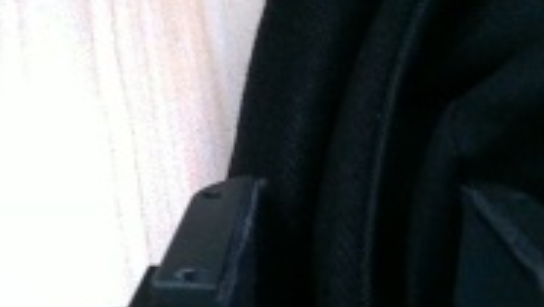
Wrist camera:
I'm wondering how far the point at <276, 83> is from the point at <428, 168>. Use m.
0.027 m
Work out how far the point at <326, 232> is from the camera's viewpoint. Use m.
0.083 m
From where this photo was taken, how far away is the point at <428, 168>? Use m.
0.090 m
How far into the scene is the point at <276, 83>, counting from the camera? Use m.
0.100 m
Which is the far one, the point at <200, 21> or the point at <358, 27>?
The point at <200, 21>
